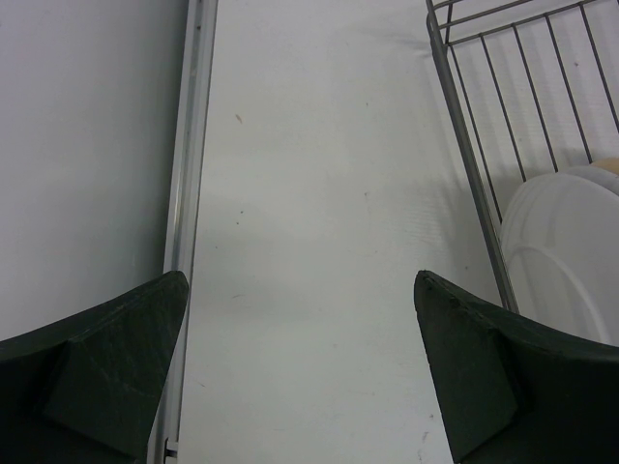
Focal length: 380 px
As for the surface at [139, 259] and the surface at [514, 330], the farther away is the surface at [139, 259].
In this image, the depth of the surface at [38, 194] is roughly 328 mm.
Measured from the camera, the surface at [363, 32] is 386 mm away.
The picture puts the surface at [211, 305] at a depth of 406 mm.
